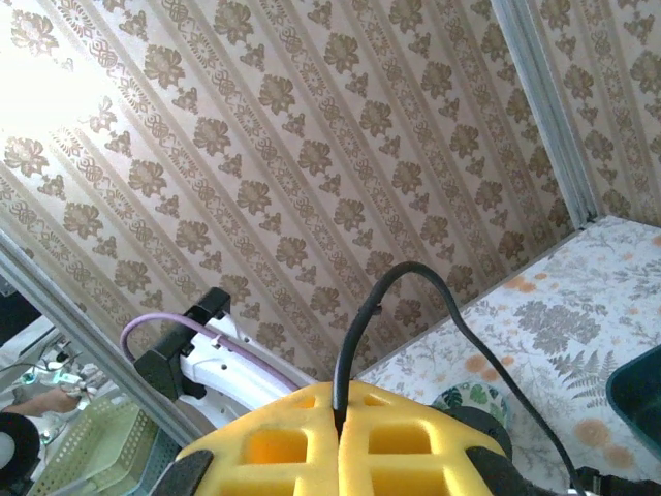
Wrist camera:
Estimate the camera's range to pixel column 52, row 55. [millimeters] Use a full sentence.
The distance between the lens and pixel column 52, row 55 is 651 millimeters.
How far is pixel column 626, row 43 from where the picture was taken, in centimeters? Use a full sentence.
In this image, the depth of pixel column 626, row 43 is roughly 61.7 centimeters.
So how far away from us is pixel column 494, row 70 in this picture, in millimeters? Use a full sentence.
The z-distance from the camera to pixel column 494, row 70 is 798 millimeters.
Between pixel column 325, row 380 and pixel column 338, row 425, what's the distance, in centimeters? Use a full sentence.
The distance separating pixel column 325, row 380 and pixel column 338, row 425 is roughly 90.6 centimeters.
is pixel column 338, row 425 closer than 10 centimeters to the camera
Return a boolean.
True
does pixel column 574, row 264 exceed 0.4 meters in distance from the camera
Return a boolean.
True
